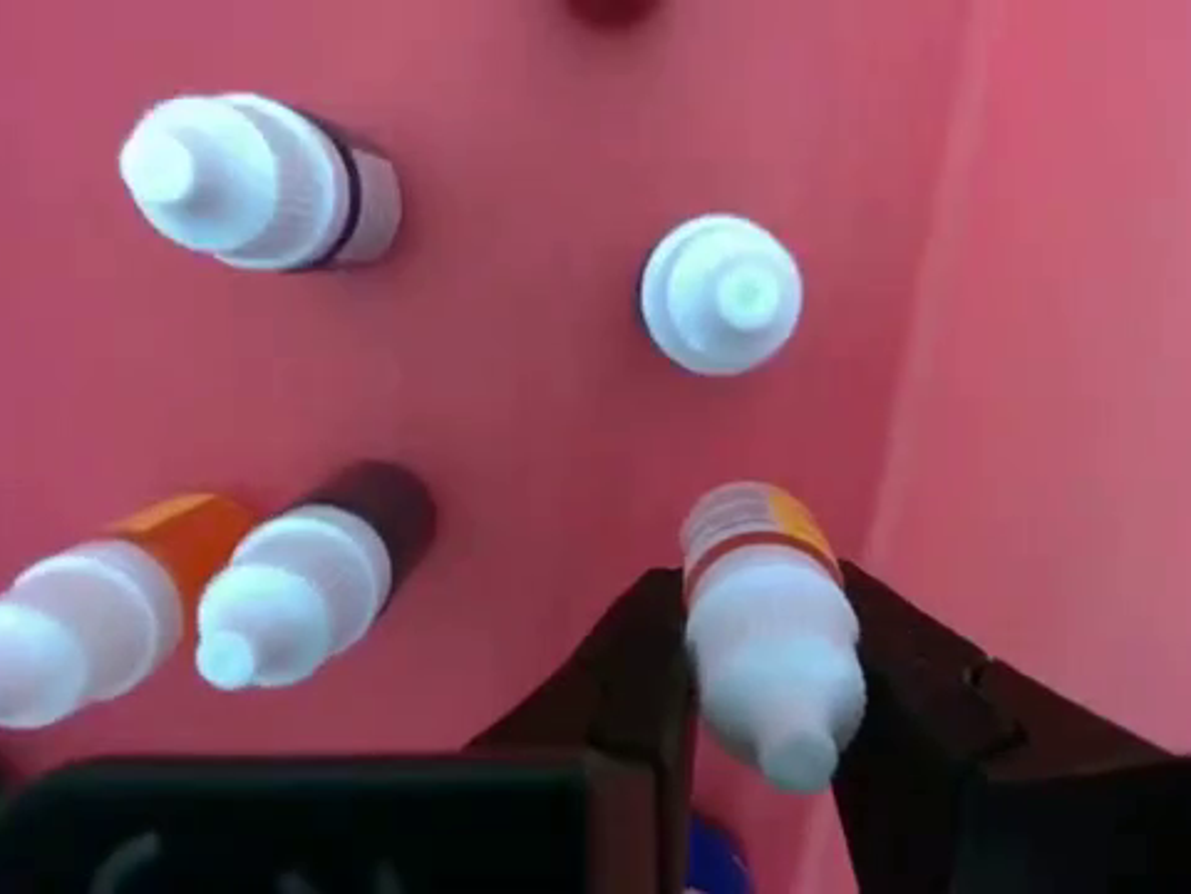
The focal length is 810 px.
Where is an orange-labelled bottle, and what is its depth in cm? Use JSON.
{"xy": [762, 632], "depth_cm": 7.1}
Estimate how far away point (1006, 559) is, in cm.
12.4
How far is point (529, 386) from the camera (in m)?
0.112
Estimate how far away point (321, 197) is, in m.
0.083
